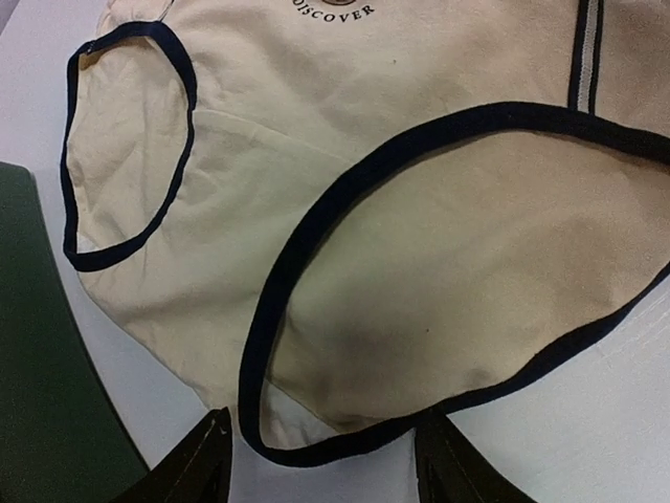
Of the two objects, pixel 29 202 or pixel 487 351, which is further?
pixel 29 202

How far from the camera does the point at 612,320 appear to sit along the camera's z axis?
0.074 meters

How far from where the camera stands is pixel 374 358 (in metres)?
0.101

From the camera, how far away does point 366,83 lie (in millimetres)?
100

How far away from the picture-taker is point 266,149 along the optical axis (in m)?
0.112

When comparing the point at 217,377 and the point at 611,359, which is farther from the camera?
the point at 217,377

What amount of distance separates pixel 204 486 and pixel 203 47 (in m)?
0.147

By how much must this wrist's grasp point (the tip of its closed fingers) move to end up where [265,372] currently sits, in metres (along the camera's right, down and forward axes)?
(-0.019, -0.011, 0.019)

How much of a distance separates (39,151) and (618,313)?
32.8cm

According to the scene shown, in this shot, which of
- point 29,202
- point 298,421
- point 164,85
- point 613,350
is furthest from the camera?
point 29,202

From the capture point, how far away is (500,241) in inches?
3.46

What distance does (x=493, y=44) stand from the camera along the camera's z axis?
87 millimetres

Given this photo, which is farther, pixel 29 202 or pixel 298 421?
pixel 29 202

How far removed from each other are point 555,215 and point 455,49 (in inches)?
2.19

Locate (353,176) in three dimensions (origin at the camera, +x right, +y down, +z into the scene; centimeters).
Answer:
(0.8, -2.0, 10.1)

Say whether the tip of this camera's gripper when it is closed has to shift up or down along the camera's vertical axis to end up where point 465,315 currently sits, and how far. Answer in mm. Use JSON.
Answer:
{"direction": "up", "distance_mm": 33}

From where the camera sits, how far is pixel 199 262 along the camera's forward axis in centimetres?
12.1

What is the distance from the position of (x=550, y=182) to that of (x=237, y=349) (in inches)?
4.46

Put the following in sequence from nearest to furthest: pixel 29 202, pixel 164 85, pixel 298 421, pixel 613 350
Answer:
1. pixel 613 350
2. pixel 298 421
3. pixel 164 85
4. pixel 29 202

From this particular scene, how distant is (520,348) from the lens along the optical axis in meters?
0.085

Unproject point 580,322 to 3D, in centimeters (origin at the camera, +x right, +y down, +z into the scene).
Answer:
(6.9, 2.1, 7.8)

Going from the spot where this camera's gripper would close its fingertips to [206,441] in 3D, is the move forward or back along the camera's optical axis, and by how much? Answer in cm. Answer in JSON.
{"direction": "back", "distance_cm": 2.1}

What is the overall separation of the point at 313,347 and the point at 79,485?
5.15 inches

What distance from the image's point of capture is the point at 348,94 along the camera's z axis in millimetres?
103

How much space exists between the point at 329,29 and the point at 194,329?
118 millimetres

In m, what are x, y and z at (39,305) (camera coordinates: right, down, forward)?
(-0.157, 0.033, 0.151)

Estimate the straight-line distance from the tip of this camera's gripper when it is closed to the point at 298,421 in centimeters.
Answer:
2.2
